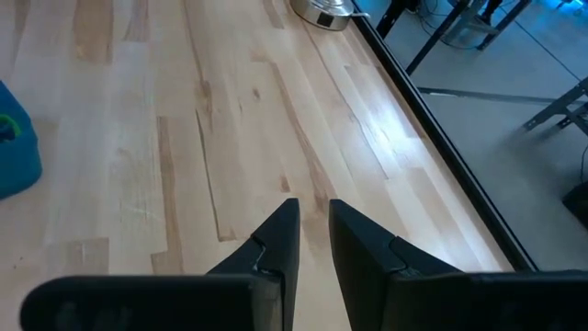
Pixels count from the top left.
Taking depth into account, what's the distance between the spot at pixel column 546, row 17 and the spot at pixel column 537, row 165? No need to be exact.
About 3.3 m.
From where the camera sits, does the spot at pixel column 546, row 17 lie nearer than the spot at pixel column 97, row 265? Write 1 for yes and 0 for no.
0
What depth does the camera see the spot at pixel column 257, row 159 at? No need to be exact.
About 0.3 m.
